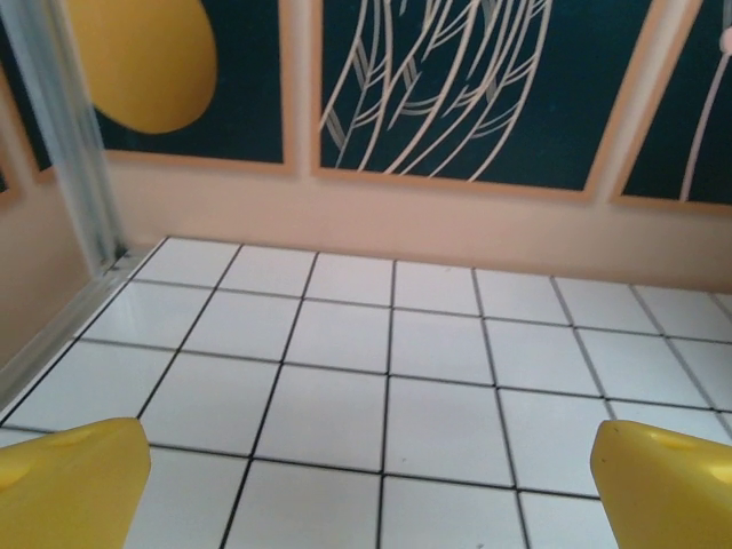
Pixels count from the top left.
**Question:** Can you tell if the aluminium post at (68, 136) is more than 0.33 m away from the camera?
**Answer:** yes

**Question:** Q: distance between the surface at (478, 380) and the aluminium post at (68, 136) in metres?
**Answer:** ~0.508 m

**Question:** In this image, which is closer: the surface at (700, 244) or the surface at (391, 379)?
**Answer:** the surface at (391, 379)

